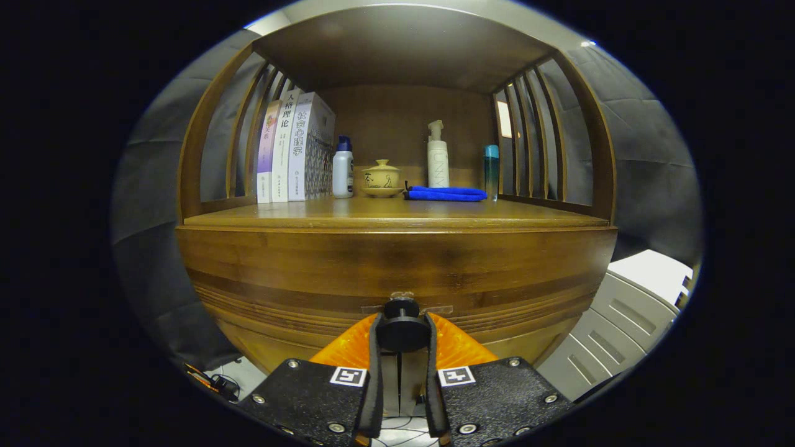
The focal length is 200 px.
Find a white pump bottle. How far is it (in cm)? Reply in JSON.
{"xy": [437, 158], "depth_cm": 38.7}
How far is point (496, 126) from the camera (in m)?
0.429
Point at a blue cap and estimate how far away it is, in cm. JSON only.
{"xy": [344, 144], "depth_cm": 34.3}
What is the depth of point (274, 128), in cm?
27.0
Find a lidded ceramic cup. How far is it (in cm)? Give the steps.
Position in the image: (381, 177)
Opposite edges: (363, 180), (399, 177)
Size in the image = √((399 - 363)² + (180 - 177)²) = 36 px
Actual size ≈ 6.9 cm
Distance from the camera = focal length × actual size / size in the image = 200 × 6.9 / 36 = 38.3 cm
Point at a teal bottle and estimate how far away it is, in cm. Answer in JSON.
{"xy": [491, 167], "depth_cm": 39.5}
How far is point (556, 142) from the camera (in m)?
0.236
